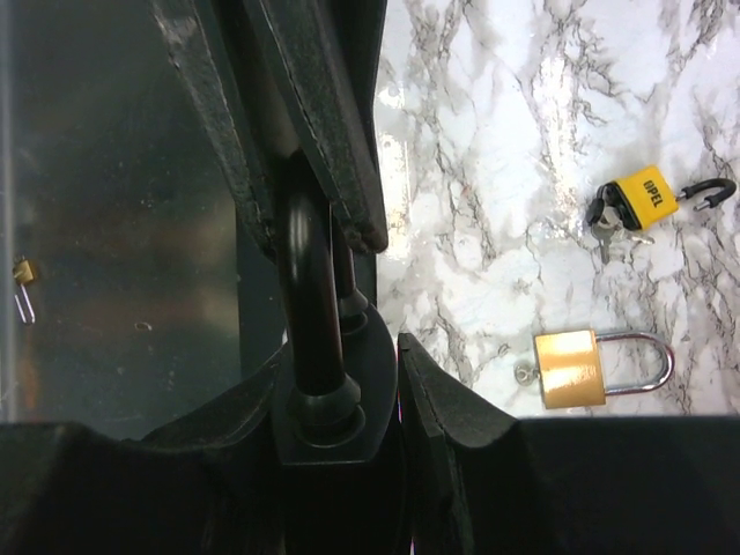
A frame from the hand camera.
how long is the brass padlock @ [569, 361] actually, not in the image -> The longest side of the brass padlock @ [569, 361] is approximately 11.3 cm.
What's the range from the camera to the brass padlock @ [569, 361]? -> In this image, the depth of the brass padlock @ [569, 361] is roughly 39.9 cm.
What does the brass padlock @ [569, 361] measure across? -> To grasp the brass padlock @ [569, 361], the gripper must open about 5.6 cm.
